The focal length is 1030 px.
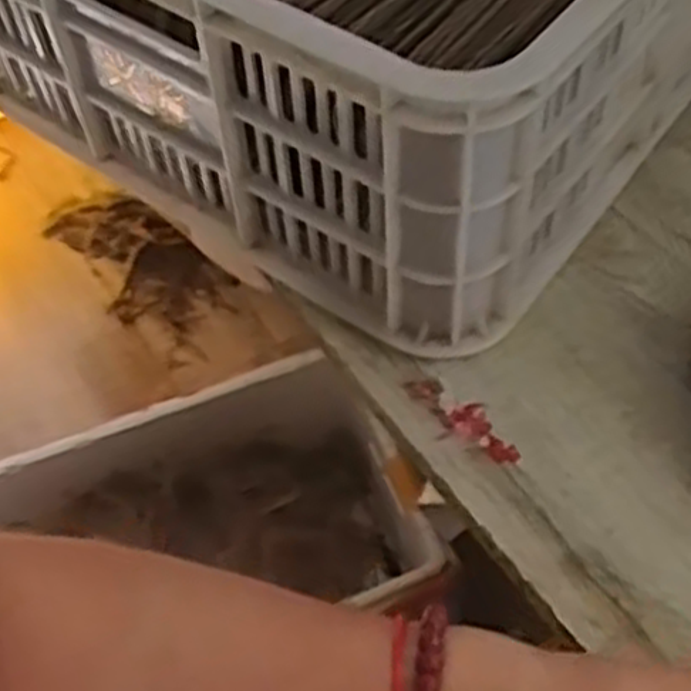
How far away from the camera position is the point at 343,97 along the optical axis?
44.0cm

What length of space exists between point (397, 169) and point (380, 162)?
0.015 m

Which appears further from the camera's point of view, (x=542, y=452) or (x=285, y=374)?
(x=285, y=374)

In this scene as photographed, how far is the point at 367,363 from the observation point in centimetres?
56.6

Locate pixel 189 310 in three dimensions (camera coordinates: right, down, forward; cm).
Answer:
(-19.5, -4.7, 133.3)

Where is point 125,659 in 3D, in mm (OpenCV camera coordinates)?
(-68, 97, 349)

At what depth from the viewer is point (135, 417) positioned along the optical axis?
3.355 feet

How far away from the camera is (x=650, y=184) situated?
0.625 m

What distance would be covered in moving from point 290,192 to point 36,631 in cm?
25.8

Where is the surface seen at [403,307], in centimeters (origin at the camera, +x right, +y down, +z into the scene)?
(3.1, -2.1, 54.7)

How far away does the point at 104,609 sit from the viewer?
1.155 feet

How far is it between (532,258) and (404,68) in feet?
0.687

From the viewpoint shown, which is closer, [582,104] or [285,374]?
[582,104]

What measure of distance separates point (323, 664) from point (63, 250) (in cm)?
119.3

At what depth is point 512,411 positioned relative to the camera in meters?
0.535

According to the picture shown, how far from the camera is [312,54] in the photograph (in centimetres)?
42.6

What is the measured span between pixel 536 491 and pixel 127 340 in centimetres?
90.1

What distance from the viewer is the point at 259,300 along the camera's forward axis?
1.328 metres

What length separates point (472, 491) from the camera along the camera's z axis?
510 millimetres

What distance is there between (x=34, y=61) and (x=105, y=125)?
55 mm
